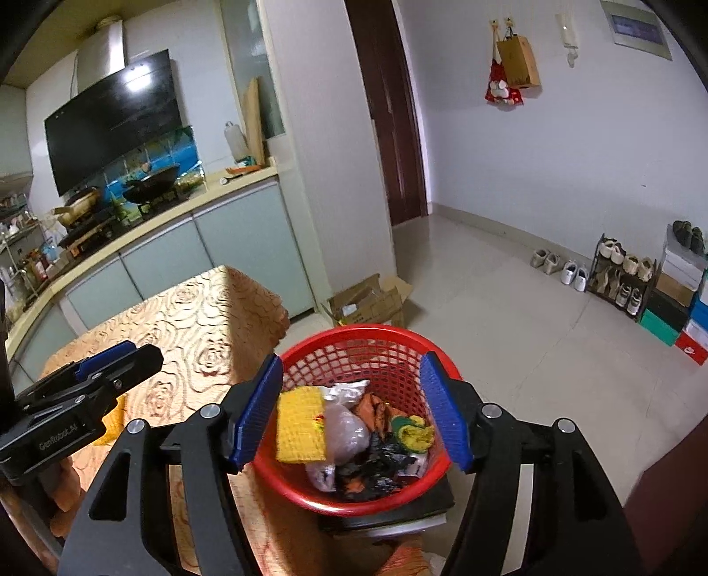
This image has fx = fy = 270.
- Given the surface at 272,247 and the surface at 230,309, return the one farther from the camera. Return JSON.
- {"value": "surface at 272,247"}
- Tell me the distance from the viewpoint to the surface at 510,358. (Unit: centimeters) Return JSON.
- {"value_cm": 95.7}
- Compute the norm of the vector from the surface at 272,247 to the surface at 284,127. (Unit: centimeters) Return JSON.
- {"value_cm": 54.7}
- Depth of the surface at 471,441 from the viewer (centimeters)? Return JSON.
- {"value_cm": 6.5}
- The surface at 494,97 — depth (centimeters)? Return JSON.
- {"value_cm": 118.0}
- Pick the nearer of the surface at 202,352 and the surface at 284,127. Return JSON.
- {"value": "surface at 202,352"}
